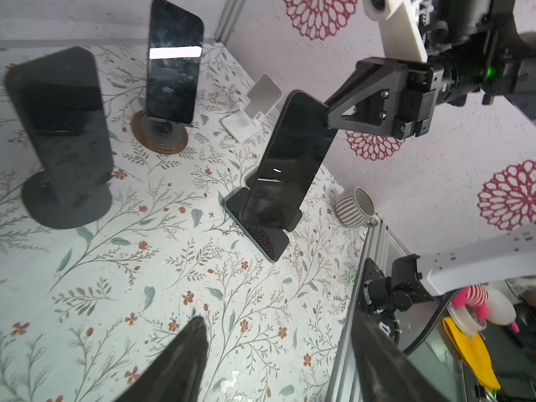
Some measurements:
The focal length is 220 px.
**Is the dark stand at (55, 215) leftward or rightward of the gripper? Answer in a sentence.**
The lateral correction needed for the dark stand at (55, 215) is to the left.

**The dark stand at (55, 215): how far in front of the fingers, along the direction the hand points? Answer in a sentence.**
Only counting the approach direction, the dark stand at (55, 215) is forward of the fingertip plane by 17.9 cm.

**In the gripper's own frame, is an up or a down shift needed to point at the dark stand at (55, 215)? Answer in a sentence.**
In the end effector's frame, the vertical direction toward the dark stand at (55, 215) is down.

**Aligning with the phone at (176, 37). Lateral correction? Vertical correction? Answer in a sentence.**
For the TCP to aim directly at the phone at (176, 37), the required in-plane correction is 14.9 cm left and 13.8 cm up.

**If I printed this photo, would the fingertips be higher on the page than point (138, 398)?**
Yes.

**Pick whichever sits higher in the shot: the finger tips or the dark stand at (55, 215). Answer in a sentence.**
In the shot, the dark stand at (55, 215) appears higher than the finger tips.

